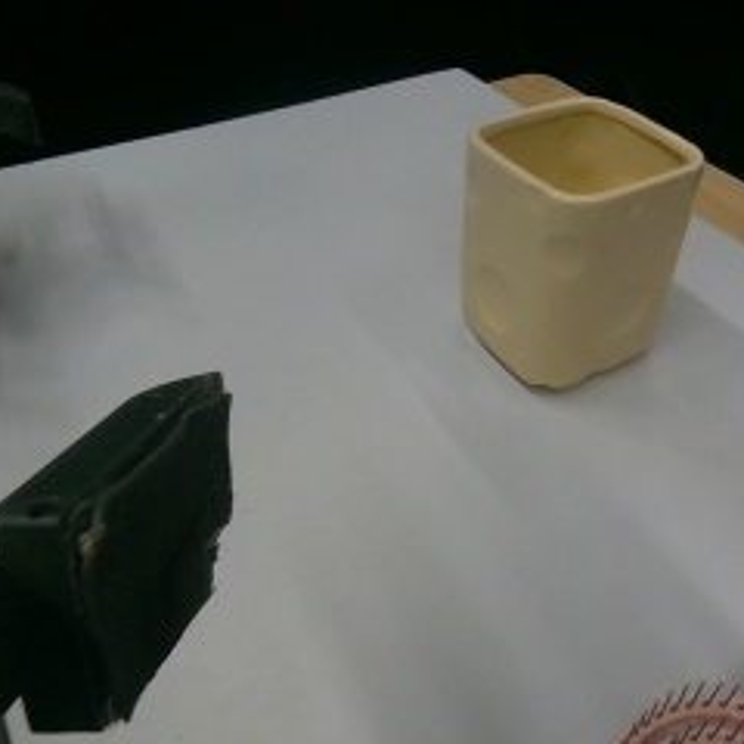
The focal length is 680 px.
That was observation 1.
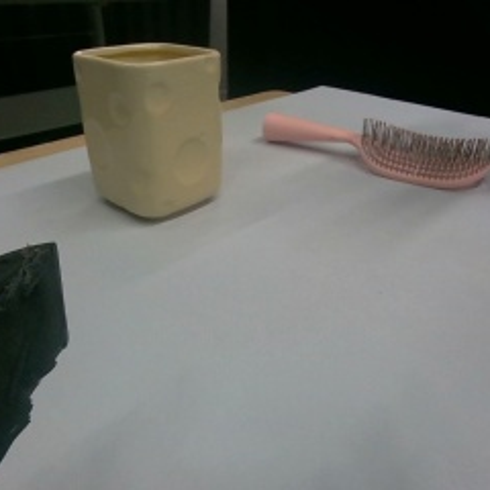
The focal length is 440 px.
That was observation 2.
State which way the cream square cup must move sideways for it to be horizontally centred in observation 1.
left

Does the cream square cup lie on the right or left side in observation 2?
left

